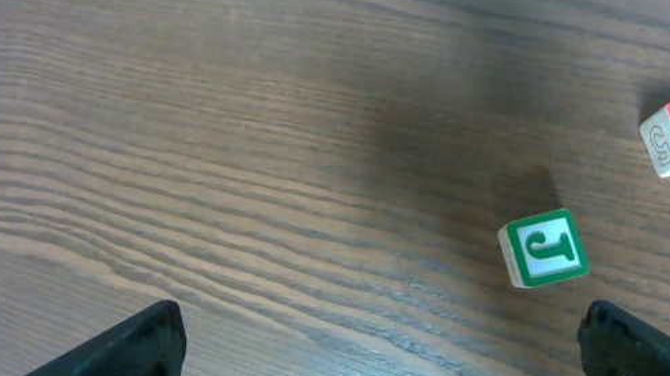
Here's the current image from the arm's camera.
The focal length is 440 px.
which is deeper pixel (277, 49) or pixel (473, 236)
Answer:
pixel (277, 49)
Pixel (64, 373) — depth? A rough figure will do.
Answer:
3 in
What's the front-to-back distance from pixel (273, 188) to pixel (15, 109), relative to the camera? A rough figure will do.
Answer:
2 in
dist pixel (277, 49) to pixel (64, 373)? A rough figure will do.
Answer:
9 in
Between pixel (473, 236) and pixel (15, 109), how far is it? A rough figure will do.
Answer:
12 in
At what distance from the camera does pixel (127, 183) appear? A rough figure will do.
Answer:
11 in
